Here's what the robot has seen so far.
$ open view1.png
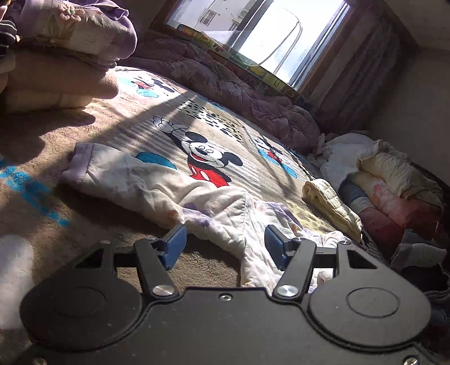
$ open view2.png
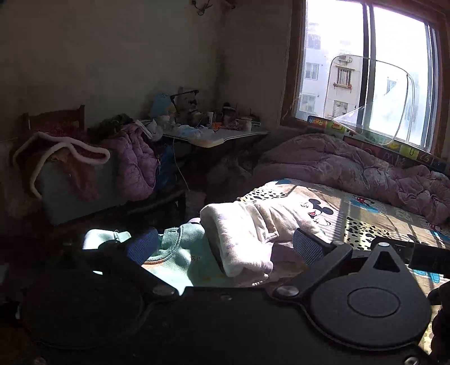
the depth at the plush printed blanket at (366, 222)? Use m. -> 0.86
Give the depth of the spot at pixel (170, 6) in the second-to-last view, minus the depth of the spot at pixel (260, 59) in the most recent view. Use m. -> -0.45
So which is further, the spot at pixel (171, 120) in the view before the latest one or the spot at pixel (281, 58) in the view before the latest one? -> spot at pixel (281, 58) in the view before the latest one
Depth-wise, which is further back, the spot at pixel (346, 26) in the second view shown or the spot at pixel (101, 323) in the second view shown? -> spot at pixel (346, 26) in the second view shown
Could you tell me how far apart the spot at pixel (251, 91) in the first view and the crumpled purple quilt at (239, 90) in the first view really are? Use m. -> 0.15
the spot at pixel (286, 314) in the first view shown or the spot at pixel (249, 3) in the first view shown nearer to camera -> spot at pixel (286, 314) in the first view shown
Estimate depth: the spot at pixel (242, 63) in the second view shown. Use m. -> 1.82
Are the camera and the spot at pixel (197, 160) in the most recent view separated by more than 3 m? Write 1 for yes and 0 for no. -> 0
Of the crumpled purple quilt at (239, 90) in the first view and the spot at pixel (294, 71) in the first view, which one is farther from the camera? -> spot at pixel (294, 71) in the first view
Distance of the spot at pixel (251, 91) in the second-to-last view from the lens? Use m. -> 1.51
